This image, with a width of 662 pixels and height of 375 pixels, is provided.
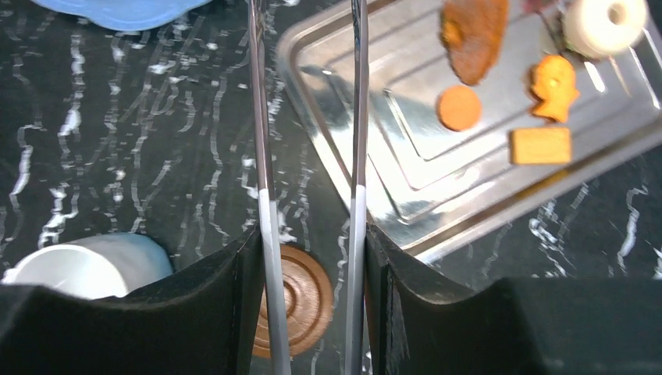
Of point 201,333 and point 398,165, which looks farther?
point 398,165

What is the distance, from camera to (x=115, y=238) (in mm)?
279

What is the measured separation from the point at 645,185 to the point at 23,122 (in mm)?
620

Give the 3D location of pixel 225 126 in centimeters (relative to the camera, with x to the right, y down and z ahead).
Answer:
(-10.3, -6.3, 32.8)

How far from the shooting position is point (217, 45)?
0.327 m

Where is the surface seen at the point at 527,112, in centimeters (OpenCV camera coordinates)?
(19.6, -7.8, 33.6)

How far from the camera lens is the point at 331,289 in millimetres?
324

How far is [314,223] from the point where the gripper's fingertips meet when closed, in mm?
184

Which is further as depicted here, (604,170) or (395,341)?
(604,170)

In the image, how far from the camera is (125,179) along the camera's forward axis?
0.326 m

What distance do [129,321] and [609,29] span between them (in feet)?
1.370

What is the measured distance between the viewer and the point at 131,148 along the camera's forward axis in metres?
0.326

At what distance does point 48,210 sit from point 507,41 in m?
0.480

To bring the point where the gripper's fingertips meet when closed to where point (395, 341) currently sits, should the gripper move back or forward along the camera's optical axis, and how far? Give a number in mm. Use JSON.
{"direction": "back", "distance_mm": 72}

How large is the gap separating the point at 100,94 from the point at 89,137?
0.138ft

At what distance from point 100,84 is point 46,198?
0.122 m

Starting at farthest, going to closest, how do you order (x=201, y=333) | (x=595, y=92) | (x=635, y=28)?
(x=595, y=92) > (x=635, y=28) > (x=201, y=333)

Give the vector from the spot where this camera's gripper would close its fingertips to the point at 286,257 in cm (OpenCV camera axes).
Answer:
(-3.5, 4.6, 17.3)

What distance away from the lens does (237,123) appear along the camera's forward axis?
32.9 cm

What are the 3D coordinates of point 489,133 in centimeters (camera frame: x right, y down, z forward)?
(15.7, -5.7, 33.5)

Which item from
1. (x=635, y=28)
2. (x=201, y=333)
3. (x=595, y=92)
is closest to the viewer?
(x=201, y=333)

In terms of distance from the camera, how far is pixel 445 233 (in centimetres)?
33.2

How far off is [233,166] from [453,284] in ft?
0.926

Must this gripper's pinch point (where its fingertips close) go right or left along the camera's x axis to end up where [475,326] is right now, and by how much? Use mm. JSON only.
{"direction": "right", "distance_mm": 26}

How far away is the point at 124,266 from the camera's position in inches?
9.94

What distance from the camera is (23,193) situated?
0.323 metres
